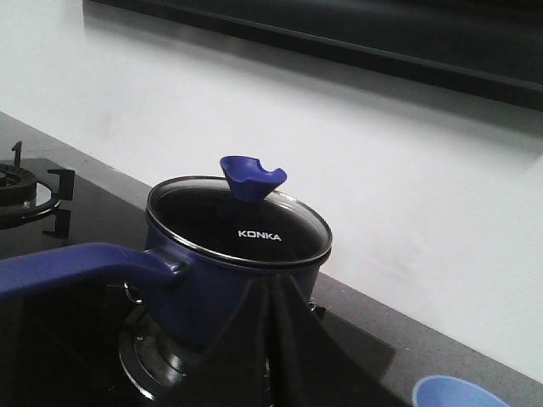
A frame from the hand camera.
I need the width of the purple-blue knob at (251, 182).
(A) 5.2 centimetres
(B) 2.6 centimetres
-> A
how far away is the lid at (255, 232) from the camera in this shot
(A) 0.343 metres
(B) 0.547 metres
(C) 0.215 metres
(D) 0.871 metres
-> A
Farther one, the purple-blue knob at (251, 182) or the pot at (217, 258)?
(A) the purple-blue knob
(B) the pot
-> A
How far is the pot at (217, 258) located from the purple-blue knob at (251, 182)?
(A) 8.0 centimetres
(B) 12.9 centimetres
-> A
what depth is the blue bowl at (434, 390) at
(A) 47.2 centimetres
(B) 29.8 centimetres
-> B
